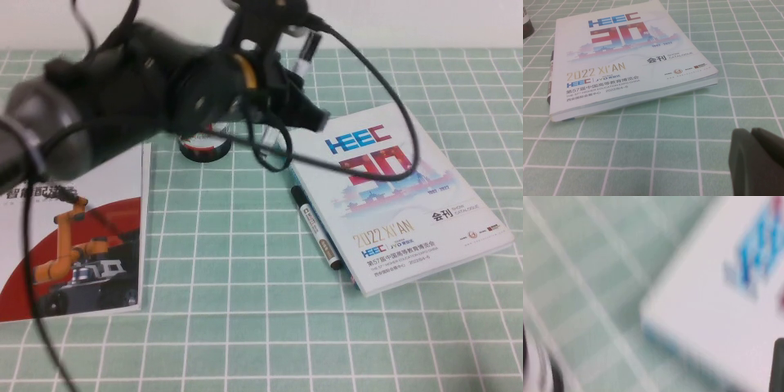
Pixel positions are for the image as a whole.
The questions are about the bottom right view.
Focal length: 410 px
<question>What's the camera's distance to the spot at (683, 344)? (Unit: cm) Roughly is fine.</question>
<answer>32</answer>
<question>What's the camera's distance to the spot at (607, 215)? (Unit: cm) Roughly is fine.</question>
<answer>43</answer>
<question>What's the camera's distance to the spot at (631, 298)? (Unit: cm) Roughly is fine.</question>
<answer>38</answer>
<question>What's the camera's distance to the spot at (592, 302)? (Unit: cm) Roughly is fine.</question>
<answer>38</answer>
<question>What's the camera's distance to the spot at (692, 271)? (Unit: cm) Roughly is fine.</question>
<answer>36</answer>
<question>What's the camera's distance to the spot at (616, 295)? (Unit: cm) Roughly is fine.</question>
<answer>38</answer>
